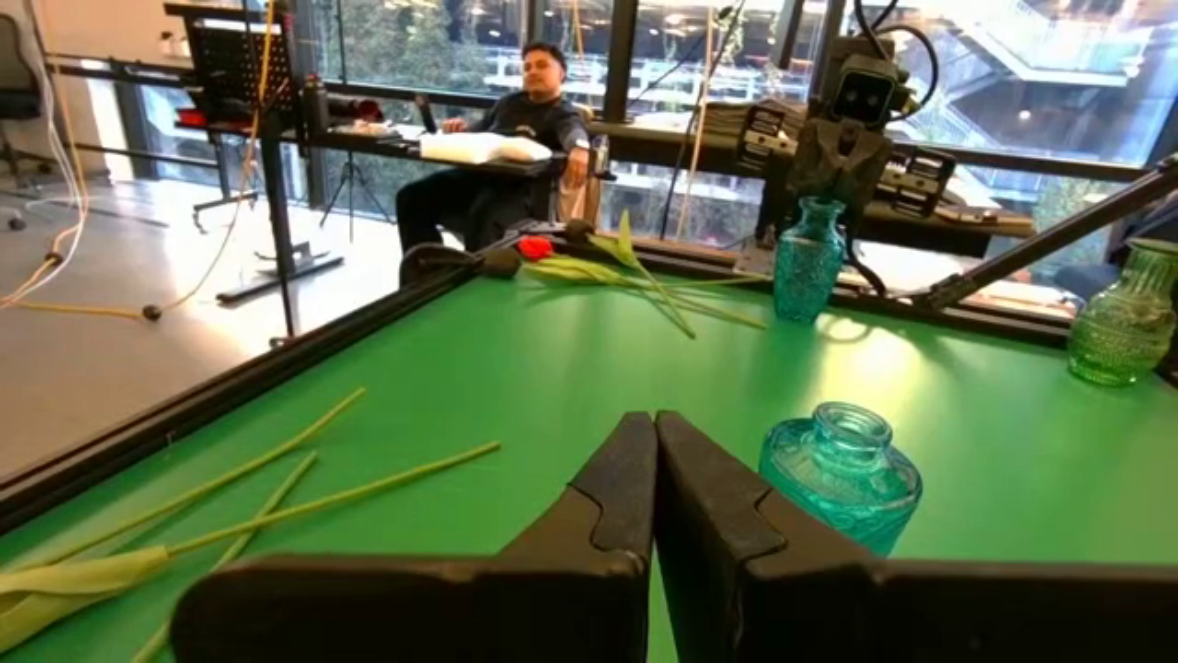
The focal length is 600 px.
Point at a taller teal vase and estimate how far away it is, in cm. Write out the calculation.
Pixel: (807, 264)
Opposite edges: (775, 254), (840, 265)
Apparent size = sqrt((840 - 775)^2 + (265 - 254)^2) = 66 px
Real size ≈ 7.0 cm
Depth = focal length * real size / apparent size = 600 * 7.0 / 66 = 63.6 cm
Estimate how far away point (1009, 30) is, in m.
2.928
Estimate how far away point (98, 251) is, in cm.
316.5
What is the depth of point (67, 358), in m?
2.188
